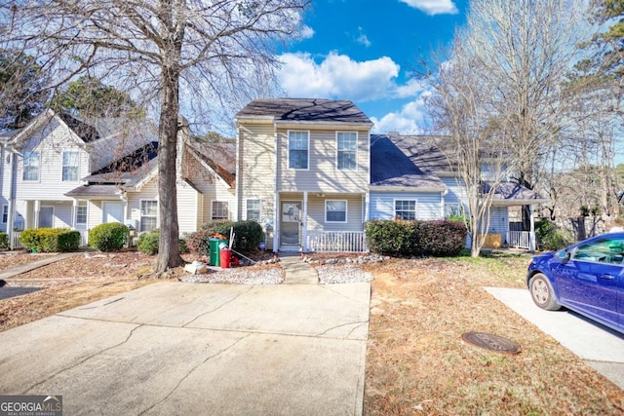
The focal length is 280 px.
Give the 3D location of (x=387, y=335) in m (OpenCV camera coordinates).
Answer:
(1.14, 1.92, 4.27)

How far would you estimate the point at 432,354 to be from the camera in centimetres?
364

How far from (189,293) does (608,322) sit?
7.52 metres

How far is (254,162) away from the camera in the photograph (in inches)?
531

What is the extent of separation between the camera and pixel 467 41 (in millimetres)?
12781

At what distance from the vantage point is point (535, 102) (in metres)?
13.7

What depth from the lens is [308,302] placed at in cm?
600

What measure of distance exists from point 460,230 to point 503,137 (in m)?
4.11

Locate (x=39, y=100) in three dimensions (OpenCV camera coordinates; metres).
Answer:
(-7.49, -2.95, 7.80)

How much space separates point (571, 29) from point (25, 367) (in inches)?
844

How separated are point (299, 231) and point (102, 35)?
381 inches

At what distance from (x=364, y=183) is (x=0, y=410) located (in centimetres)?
1148

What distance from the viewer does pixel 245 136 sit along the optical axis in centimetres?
1353

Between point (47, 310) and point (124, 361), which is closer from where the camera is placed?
point (124, 361)

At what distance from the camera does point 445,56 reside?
1062 centimetres

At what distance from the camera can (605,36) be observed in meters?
14.1

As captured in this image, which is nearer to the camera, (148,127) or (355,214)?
(148,127)

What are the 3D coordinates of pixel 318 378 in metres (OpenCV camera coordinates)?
(0.07, 1.88, 3.12)

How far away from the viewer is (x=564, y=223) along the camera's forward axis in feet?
57.4

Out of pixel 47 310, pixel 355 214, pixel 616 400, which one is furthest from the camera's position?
pixel 355 214

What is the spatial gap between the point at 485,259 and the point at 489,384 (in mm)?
8687

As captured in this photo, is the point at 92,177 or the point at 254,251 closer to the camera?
the point at 254,251

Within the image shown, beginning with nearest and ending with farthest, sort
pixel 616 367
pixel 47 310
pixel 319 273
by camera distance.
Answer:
pixel 616 367, pixel 47 310, pixel 319 273
